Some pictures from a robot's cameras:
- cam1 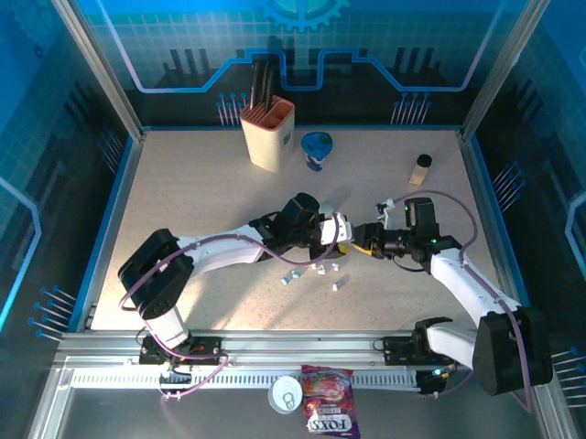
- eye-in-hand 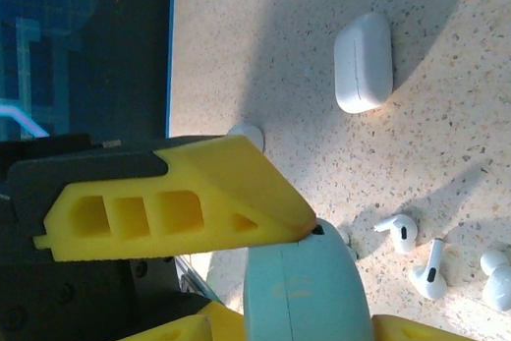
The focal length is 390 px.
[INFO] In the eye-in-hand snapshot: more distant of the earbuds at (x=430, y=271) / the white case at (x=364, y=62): the white case
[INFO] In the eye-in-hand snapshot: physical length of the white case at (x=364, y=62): 5.8 centimetres
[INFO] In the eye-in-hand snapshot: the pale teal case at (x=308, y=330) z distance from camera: 7.5 centimetres
